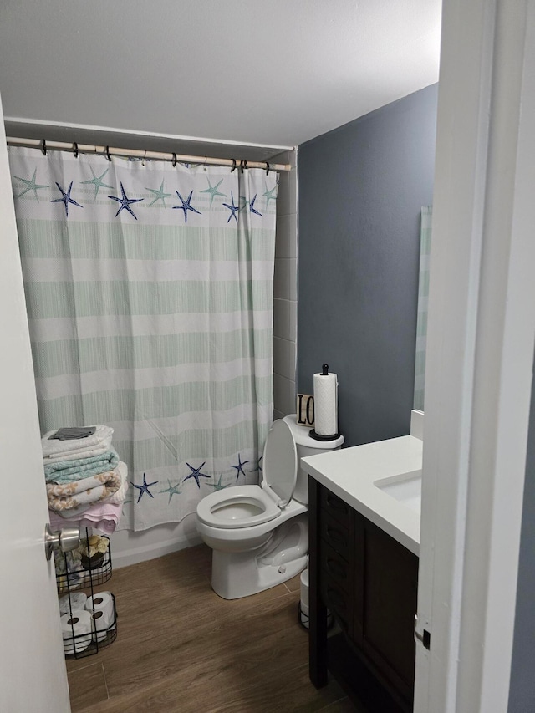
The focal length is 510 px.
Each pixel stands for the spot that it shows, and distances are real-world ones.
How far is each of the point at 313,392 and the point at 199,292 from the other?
77 centimetres

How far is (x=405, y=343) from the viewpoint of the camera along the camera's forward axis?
2.03m

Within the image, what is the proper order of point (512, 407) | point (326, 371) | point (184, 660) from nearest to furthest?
point (512, 407)
point (184, 660)
point (326, 371)

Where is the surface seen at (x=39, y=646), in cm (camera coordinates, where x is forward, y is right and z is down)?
(87, -39, 50)

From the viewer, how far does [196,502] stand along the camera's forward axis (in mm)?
2758

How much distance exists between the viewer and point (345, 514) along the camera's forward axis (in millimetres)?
1607

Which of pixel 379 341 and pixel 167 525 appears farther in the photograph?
pixel 167 525

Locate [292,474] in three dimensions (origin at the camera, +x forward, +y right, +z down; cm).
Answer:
(239, 12, 56)

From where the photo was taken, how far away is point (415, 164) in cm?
189

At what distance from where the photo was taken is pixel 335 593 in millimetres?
1718

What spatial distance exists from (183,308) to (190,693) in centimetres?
165

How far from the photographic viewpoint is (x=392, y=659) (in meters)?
1.43

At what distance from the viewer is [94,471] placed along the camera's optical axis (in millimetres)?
1782

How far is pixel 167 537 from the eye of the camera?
275 cm

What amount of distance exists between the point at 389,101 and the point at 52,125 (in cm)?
142

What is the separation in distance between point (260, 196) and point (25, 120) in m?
1.11

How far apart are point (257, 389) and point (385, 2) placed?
189 cm

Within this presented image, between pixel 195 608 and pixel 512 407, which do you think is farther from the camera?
pixel 195 608

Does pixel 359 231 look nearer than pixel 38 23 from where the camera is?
No

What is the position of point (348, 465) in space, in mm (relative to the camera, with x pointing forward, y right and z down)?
(1729, 275, 374)

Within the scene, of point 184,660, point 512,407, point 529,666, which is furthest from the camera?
point 184,660

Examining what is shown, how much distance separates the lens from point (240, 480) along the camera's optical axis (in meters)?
2.84

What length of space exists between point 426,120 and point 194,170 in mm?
1132
